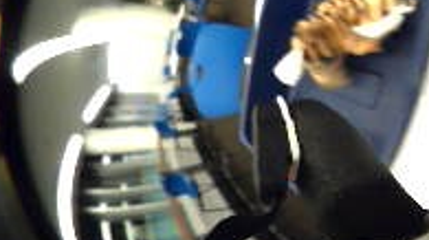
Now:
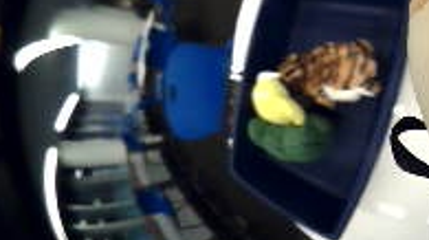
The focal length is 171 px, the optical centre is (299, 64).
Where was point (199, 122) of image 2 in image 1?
[223, 100]
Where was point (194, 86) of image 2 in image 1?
[220, 65]
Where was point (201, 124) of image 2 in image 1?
[226, 102]
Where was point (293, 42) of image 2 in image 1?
out of view
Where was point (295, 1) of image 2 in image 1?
out of view
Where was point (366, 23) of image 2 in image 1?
out of view
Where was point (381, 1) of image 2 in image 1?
out of view
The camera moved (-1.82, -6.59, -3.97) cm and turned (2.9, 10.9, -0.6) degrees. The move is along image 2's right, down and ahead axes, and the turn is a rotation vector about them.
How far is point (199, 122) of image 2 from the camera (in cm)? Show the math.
In image 1: (223, 100)
Lens distortion: too large to triangulate
Estimated depth ≈ 64.8 cm
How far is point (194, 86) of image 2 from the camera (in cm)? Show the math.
In image 1: (220, 65)
Lens distortion: too large to triangulate
Estimated depth ≈ 68.4 cm
